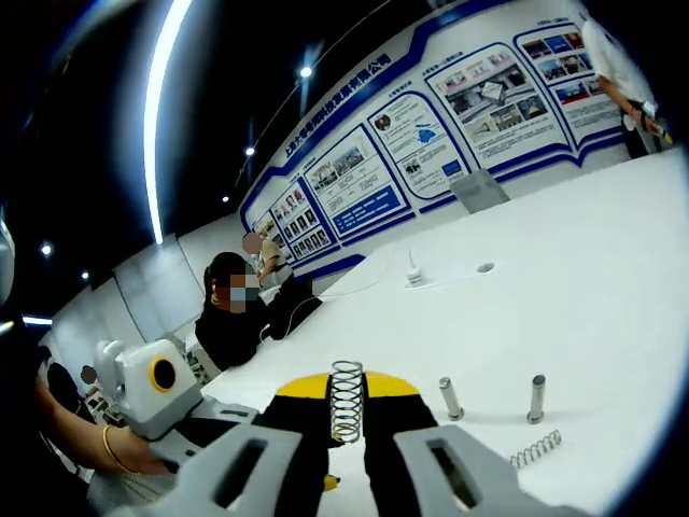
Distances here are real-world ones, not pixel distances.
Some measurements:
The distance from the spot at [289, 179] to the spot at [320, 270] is 157 centimeters.
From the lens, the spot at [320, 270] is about 375 centimeters away.
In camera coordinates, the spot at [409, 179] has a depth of 213 centimeters.
